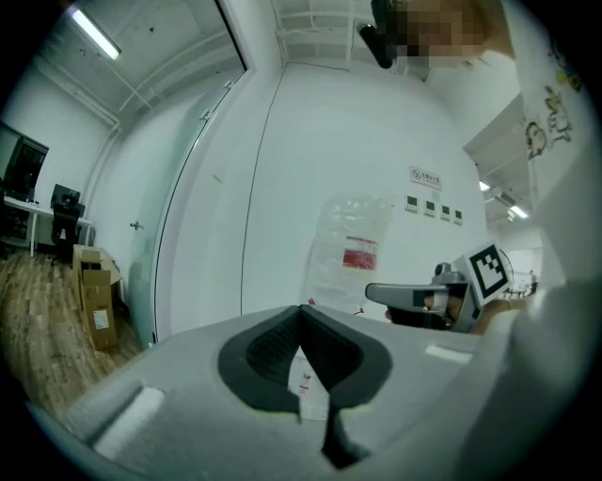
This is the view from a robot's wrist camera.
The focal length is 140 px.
Is the surface at (186, 303) more remote from the camera than the bottle at (349, 252)?

Yes

Is the surface at (224, 232) or the surface at (190, 155) the nearer one? Reply in plain English.

The surface at (190, 155), I think.

What is the depth value of the surface at (248, 213)? Reply in plain English.

0.774 m from the camera.

What's the depth of the surface at (199, 287) in this frame? Reply in plain English.

Approximately 0.754 m.

